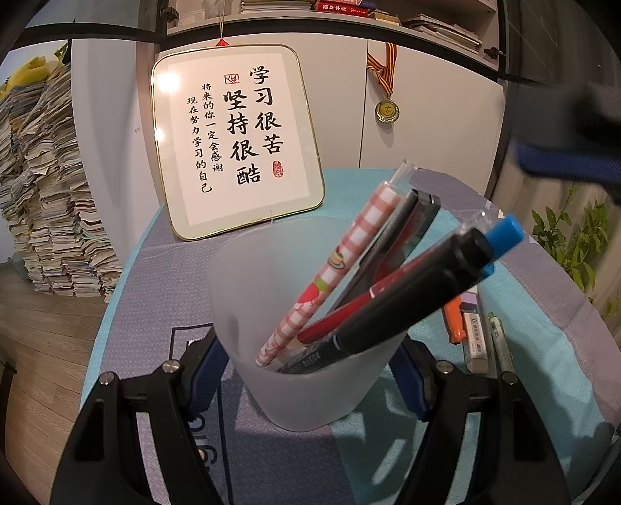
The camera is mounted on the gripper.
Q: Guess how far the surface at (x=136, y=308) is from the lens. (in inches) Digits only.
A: 6.8
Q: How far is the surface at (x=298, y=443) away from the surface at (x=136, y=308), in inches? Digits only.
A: 6.8
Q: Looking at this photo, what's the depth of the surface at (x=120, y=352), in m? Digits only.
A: 0.137
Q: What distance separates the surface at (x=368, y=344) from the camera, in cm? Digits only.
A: 6.0
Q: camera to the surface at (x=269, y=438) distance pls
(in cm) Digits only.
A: 10.8
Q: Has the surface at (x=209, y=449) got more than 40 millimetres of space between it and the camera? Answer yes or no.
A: Yes.
